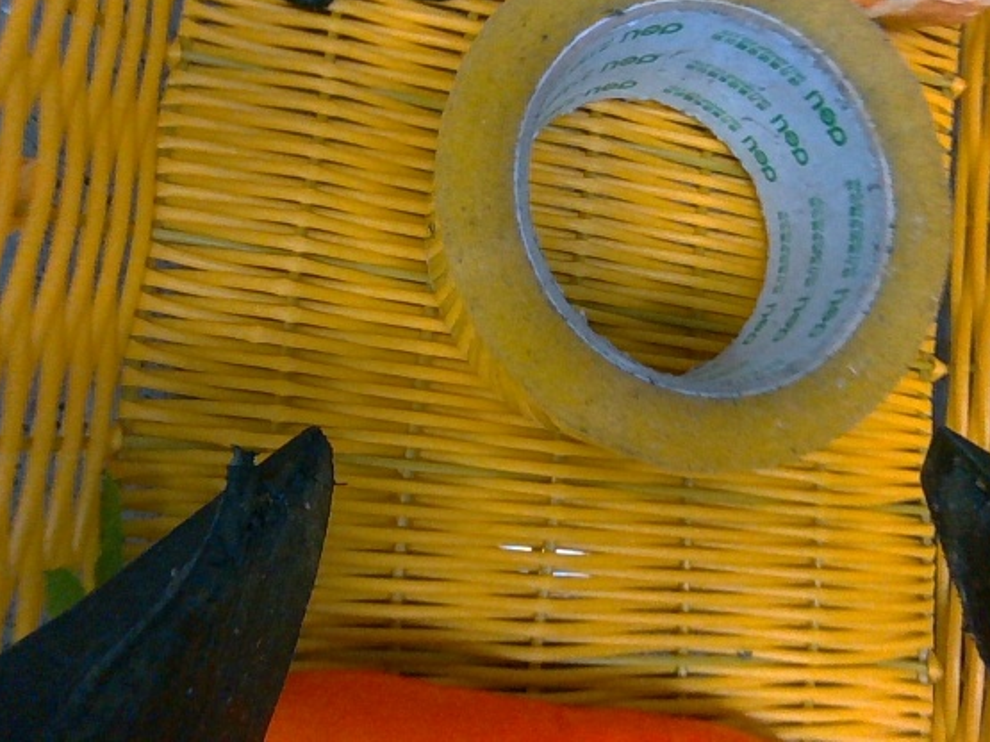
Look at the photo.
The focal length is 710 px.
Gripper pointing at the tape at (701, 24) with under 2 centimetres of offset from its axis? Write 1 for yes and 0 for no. 0
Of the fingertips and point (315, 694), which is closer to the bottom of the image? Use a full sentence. Point (315, 694) is closer to the bottom edge than the fingertips.
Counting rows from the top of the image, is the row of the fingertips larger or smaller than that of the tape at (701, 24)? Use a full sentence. The row number is larger for the fingertips.
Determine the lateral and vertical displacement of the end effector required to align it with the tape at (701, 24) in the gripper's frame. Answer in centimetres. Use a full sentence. To center the tape at (701, 24) on the tool axis, the gripper moves 2.1 centimetres right and 4.7 centimetres up.
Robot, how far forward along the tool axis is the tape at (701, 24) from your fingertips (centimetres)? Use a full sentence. To be level with the tape at (701, 24), the gripper must still advance 8.3 centimetres.
